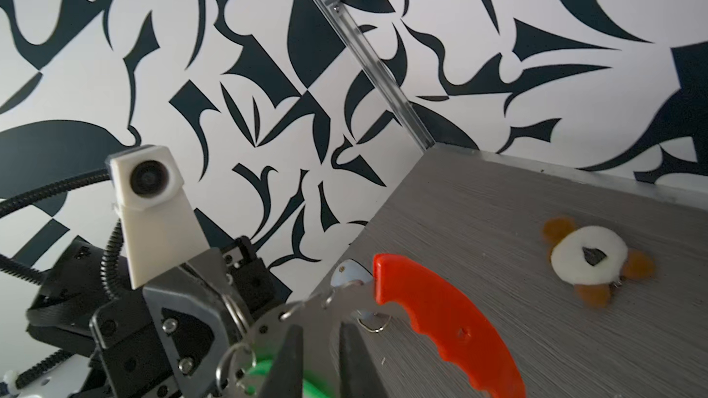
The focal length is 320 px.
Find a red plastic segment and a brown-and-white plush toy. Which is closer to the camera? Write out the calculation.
Red plastic segment: pixel (444, 315), depth: about 15.1 cm
Brown-and-white plush toy: pixel (592, 259), depth: about 36.5 cm
Compare the depths: 15.1 < 36.5
Closer: red plastic segment
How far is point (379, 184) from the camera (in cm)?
82.2
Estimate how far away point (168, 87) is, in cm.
61.8
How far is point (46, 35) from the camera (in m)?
0.539
